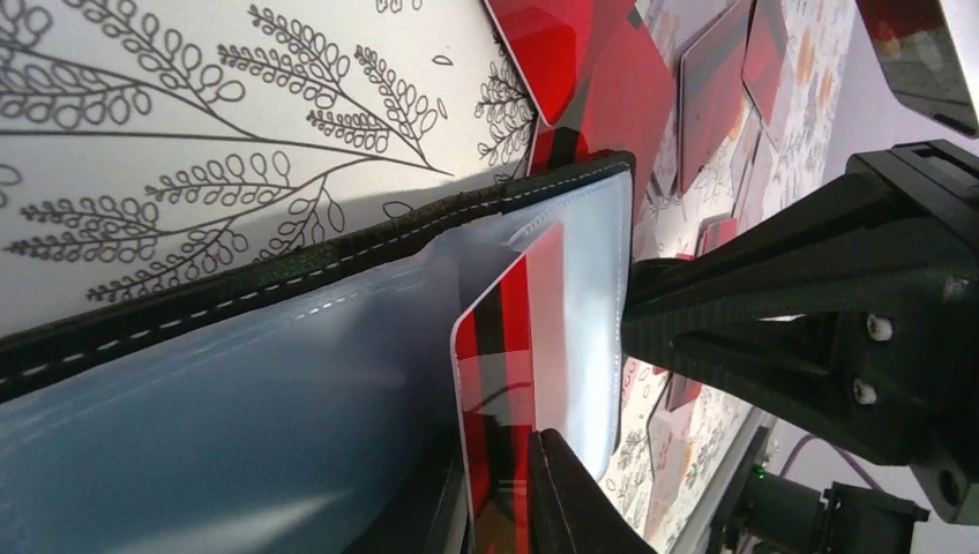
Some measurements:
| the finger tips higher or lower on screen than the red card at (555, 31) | lower |
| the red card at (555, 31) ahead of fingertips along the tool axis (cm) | 5 |
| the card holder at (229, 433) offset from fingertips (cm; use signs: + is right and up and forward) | (-4, +3, -2) |
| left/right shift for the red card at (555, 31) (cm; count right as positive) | +1 |
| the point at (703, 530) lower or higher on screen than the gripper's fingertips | lower |
